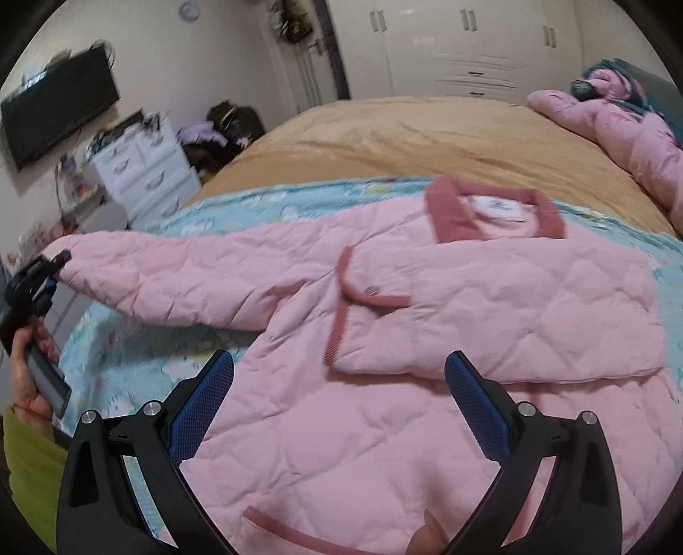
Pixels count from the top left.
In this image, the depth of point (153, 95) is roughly 1106 millimeters.
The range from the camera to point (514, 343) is 177 millimeters.
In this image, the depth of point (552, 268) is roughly 208 millimeters.
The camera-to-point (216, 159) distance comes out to 1325 millimeters.
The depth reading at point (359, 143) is 669 millimeters.
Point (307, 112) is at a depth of 1203 millimeters.
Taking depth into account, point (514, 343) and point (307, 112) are 1442 millimeters apart.
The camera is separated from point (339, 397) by 207 millimeters.
